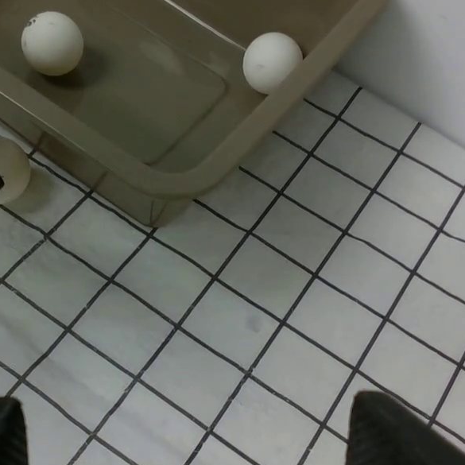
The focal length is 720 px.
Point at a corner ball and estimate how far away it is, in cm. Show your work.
Location: (271, 61)
Edges: (248, 83), (289, 37)
Span in pixels = sqrt((289 - 248)^2 + (83 - 37)^2) = 62 px
True span ≈ 3.9 cm
Distance = focal length * true span / span in pixels = 720 * 3.9 / 62 = 45.3 cm
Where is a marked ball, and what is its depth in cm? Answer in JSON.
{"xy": [52, 44], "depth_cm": 46.3}
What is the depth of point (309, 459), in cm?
38.2
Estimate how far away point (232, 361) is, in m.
0.406
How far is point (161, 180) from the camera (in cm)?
35.2
